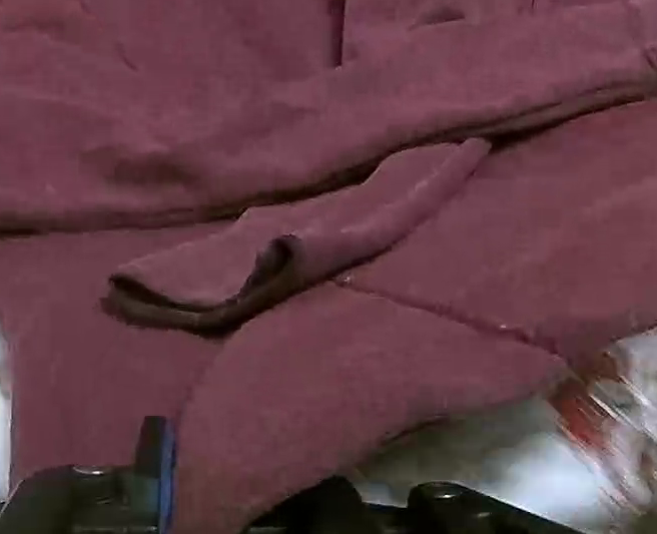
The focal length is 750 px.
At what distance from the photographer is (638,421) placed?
22.9 cm

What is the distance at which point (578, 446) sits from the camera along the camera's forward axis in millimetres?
227

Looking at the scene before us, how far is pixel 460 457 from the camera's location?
9.04 inches

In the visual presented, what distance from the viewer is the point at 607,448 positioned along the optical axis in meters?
0.225

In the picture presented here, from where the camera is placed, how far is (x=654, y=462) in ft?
0.725
